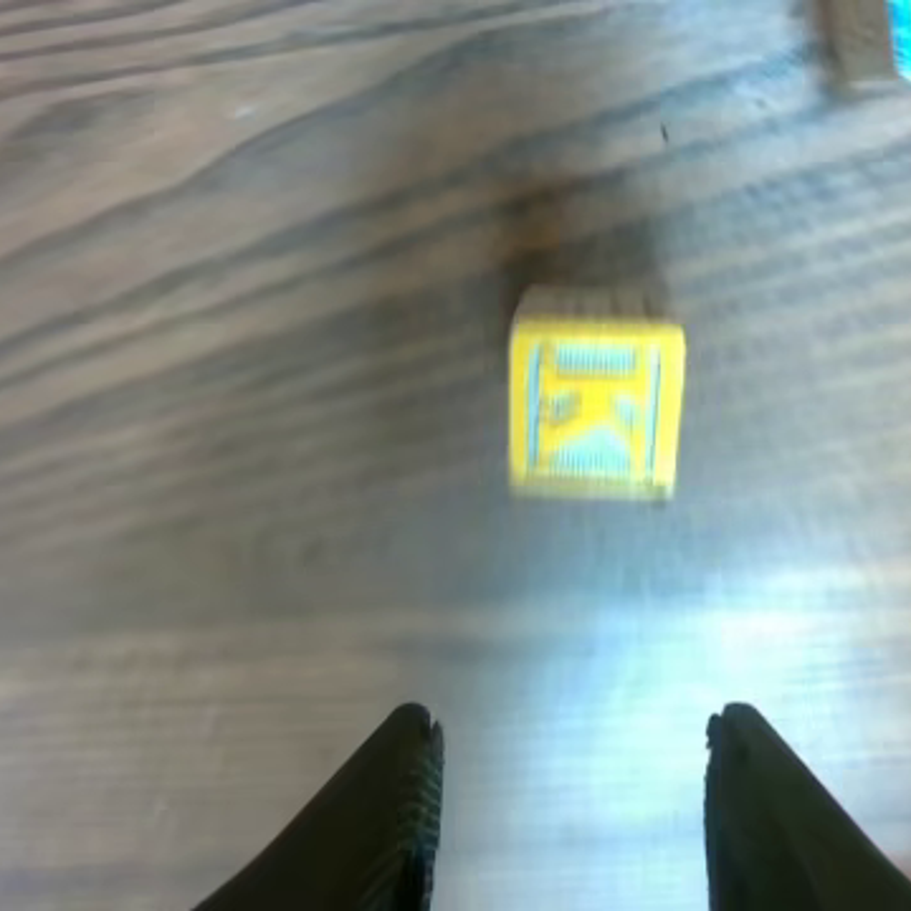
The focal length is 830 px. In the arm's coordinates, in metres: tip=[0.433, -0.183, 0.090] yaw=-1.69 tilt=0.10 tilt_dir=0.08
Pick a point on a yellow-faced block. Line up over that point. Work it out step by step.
Yellow-faced block: pixel (595, 368)
Spot straight below the gripper: (566, 466)
Error right in the picture ≈ 0.005 m
Error up in the picture ≈ 0.030 m
Picture right, in the arm's axes = (cos(yaw), sin(yaw)) = (cos(-1.69), sin(-1.69)) = (-0.119, -0.993)
Picture up, in the arm's axes = (-sin(yaw), cos(yaw)) = (0.993, -0.119)
Move = error right * picture right + error up * picture up = 0.005 * (-0.119, -0.993) + 0.030 * (0.993, -0.119) = (0.029, -0.009) m
New position = tip + move = (0.433, -0.183) + (0.029, -0.009) = (0.462, -0.192) m
Distance to move = sqrt(0.029^2 + (-0.009)^2) = 0.030 m
Already lined up (within 0.02 m)? 0.030 >= 0.02, so no
